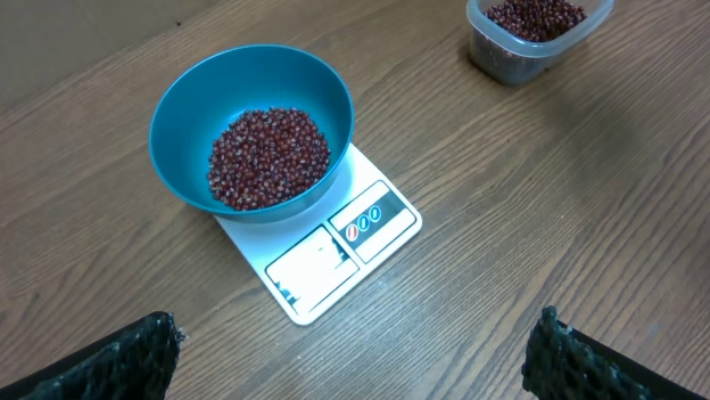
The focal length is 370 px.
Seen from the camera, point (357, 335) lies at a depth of 325 mm.
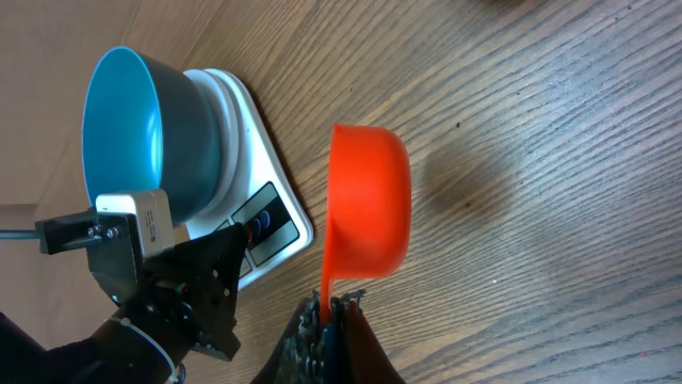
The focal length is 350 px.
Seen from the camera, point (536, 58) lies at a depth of 194 mm.
